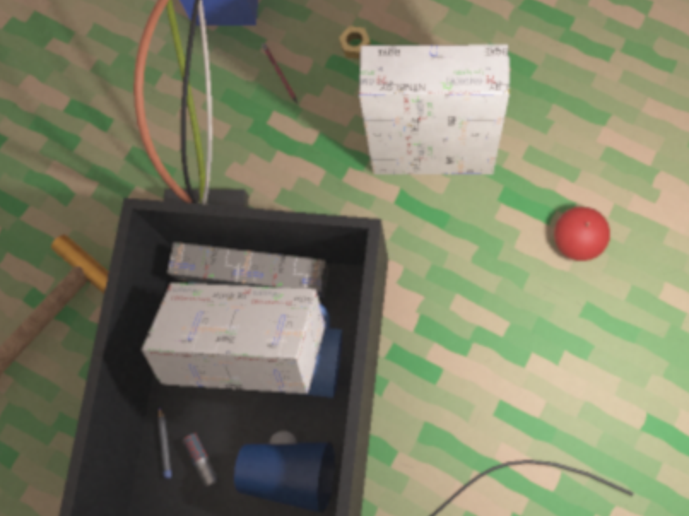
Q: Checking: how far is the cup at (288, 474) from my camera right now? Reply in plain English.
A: The cup at (288, 474) lies at roughly 916 mm from the camera.
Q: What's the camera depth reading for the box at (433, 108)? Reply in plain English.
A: From the lens, the box at (433, 108) is about 907 mm away.
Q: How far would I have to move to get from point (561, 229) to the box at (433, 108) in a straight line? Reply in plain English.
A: Between point (561, 229) and the box at (433, 108), the distance is 239 mm.
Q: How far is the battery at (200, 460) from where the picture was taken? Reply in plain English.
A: The camera sees the battery at (200, 460) at a depth of 1004 mm.
